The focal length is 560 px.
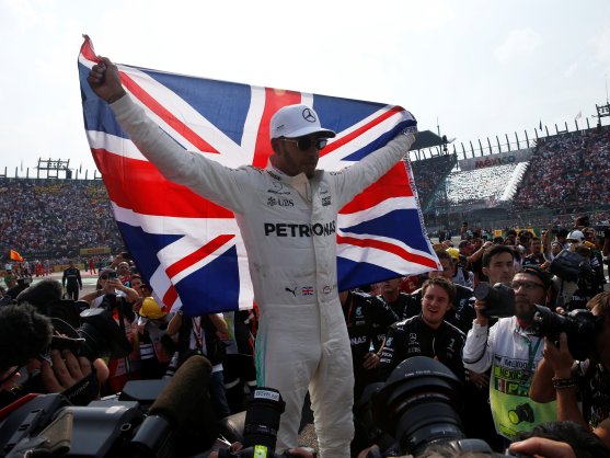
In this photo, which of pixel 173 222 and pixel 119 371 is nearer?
pixel 173 222

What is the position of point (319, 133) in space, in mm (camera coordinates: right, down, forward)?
(68, -460, 2698)

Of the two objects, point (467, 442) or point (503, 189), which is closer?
point (467, 442)

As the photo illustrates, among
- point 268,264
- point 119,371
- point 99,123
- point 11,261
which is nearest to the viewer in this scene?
point 268,264

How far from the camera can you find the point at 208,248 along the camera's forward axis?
3200 millimetres

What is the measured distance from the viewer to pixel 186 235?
3.17 metres

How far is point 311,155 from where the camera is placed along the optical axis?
9.03 ft

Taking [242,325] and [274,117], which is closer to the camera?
[274,117]

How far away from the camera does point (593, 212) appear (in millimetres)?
25881

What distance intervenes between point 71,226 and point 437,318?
4643cm

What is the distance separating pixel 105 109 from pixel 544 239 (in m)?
7.87

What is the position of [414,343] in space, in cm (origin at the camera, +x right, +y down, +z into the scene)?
(72, 75, 367)

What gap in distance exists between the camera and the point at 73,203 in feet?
159

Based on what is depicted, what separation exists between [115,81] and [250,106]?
1.35m

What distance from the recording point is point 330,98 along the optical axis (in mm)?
3913

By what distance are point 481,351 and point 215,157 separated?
191cm

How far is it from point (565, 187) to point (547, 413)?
130ft

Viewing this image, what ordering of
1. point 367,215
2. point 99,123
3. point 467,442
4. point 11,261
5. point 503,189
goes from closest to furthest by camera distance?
point 467,442, point 99,123, point 367,215, point 11,261, point 503,189

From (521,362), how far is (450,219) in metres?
32.1

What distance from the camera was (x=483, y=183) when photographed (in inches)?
1818

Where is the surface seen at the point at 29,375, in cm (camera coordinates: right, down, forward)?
(-97, 51, 200)

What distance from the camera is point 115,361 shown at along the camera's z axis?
4.94 meters

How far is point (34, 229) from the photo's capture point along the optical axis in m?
44.1
